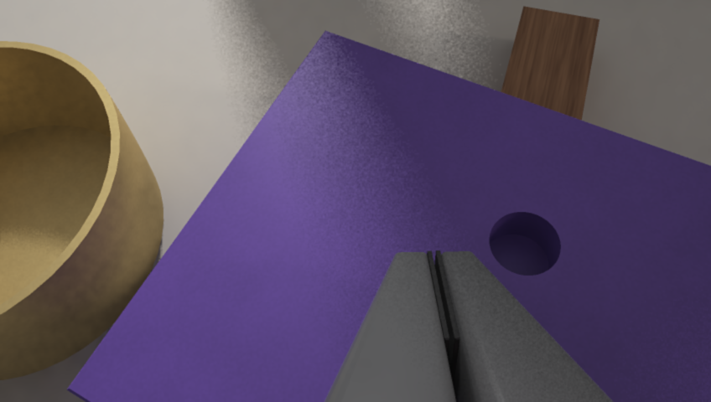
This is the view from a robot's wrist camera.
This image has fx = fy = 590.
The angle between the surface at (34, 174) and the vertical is 90 degrees.
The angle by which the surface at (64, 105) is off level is 86 degrees.
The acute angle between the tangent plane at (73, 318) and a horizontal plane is 86 degrees.
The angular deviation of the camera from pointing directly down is 29 degrees.
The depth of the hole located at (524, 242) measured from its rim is 0.4 in.
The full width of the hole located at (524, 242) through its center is 0.6 in.
